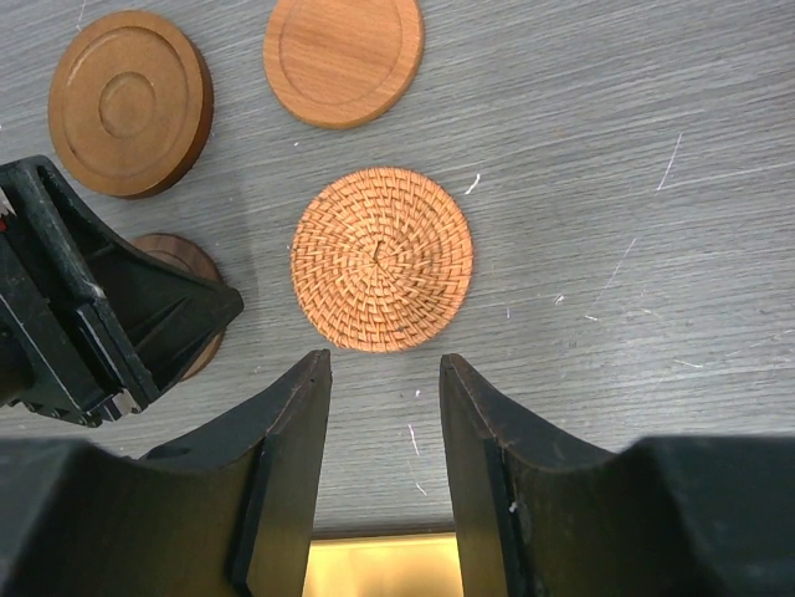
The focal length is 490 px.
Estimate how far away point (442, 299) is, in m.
0.248
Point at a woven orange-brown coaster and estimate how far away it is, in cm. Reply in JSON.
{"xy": [381, 243], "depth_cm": 25.5}
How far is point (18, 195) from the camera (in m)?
0.164
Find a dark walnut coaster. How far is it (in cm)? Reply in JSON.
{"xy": [172, 249], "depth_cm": 28.4}
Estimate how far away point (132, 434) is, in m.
0.300
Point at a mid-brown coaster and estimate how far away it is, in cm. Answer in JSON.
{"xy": [131, 92], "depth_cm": 29.0}
